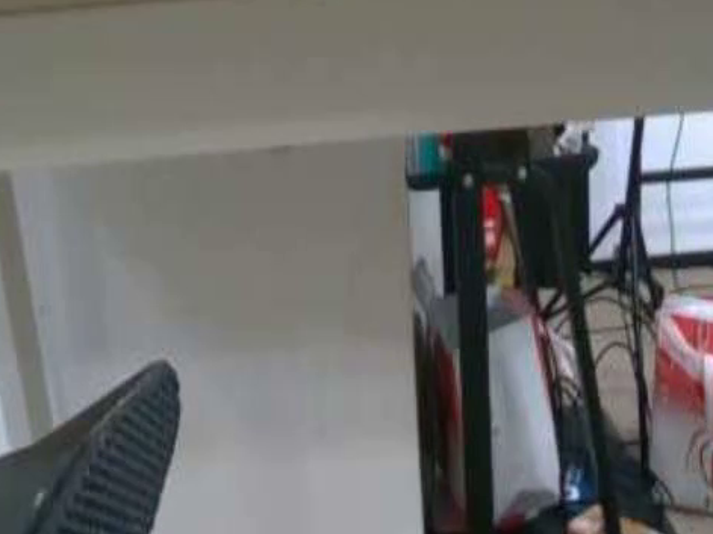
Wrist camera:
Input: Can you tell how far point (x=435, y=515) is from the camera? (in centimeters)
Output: 127 cm.
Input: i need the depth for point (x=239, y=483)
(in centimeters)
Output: 96 cm.
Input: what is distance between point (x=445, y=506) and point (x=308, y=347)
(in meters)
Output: 0.47 m.
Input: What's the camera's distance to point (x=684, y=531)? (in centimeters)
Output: 135 cm.
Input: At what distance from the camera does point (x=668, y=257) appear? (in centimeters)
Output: 295 cm.
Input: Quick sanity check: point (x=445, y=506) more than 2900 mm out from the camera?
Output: No.
